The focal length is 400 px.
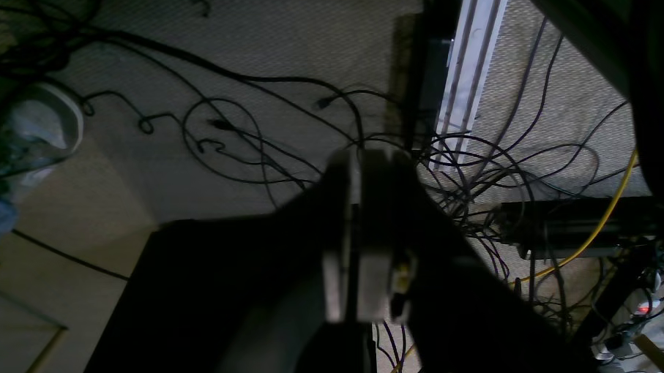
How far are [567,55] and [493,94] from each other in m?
0.134

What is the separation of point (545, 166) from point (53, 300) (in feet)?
4.556

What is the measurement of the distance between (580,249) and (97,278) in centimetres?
125.2

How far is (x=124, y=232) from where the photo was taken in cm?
100.9

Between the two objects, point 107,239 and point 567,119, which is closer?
point 567,119

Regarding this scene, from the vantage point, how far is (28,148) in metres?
0.755

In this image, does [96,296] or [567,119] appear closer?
[567,119]

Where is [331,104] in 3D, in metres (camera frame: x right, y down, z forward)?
(0.001, -0.150, 0.742)

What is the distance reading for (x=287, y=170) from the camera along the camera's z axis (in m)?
0.841

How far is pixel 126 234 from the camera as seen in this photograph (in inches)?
39.85

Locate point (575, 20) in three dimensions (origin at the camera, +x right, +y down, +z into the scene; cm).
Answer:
(16.7, -11.4, 26.5)

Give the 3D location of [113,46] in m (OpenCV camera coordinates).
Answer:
(-0.365, -0.234, 0.709)

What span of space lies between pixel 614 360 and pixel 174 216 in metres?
1.409

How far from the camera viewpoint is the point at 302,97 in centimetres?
73.9

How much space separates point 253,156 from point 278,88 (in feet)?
0.538

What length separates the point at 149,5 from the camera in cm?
66.3

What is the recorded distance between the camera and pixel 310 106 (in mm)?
751

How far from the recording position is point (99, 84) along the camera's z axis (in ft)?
2.485

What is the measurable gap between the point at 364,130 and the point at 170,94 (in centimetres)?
36.2

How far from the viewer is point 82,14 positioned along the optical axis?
0.680m
